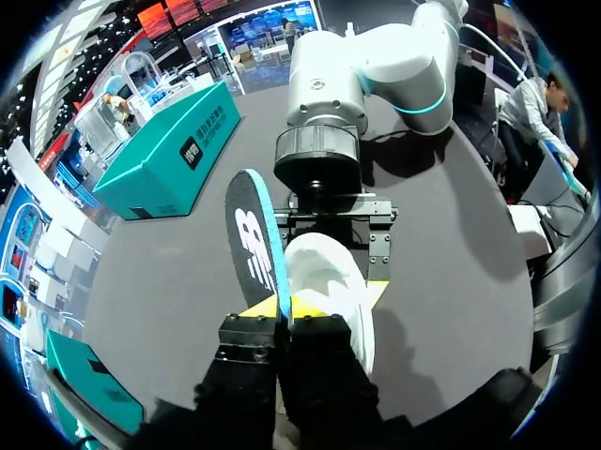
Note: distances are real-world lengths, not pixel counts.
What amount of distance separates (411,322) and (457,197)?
0.21m

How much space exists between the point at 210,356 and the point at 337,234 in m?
0.24

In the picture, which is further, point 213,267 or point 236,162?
point 236,162

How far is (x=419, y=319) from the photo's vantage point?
0.17m

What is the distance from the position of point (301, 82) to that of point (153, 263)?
388 millimetres

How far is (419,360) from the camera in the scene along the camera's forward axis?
0.15m

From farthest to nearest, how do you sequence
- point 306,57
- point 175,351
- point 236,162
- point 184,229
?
1. point 236,162
2. point 184,229
3. point 175,351
4. point 306,57

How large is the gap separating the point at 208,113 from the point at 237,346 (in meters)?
0.47

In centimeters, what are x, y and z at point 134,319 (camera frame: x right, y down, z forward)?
(-29.8, 17.8, 25.0)

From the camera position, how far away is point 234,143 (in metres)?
0.46

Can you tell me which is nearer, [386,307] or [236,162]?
[386,307]

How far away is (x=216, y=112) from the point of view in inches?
16.14

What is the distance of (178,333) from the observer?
226 mm

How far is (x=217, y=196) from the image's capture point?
0.36 m

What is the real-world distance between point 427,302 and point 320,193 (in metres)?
0.18

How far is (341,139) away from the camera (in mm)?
129

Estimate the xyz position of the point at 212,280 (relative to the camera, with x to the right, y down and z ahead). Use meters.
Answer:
(-0.118, 0.082, 0.264)

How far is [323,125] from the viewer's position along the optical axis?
131 millimetres

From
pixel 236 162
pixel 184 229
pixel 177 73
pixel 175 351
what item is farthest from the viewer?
pixel 177 73

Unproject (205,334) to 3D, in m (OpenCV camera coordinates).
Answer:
(-0.120, 0.150, 0.221)

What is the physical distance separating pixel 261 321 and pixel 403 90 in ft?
0.85

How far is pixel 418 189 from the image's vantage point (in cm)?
26.4

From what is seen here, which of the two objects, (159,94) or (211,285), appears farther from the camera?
(159,94)
